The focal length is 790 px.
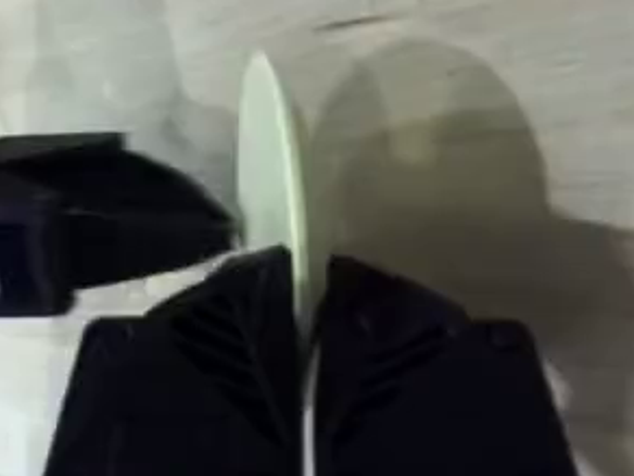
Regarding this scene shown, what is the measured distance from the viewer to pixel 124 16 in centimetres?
36.2

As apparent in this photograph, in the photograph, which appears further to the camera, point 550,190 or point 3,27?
point 3,27

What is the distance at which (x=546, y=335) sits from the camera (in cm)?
25.0

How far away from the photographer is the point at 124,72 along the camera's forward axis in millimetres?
367

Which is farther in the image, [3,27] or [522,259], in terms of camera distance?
[3,27]

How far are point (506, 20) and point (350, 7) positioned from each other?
6.0cm

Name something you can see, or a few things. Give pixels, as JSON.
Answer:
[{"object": "plate", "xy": [272, 164]}]

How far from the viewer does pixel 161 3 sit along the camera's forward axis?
34.5cm

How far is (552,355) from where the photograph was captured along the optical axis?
0.818 feet

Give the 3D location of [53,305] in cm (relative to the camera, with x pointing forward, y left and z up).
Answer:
(22.3, 7.4, -1.9)

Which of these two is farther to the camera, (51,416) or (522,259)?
(51,416)

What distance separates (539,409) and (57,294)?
5.39 inches

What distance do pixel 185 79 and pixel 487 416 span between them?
234 mm

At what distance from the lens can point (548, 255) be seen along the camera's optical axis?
0.245m

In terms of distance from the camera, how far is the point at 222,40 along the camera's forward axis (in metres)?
0.323

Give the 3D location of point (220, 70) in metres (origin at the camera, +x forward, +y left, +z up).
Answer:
(0.325, 0.040, 0.069)

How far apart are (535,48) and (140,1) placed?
0.630 ft

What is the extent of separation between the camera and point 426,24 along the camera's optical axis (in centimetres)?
26.0
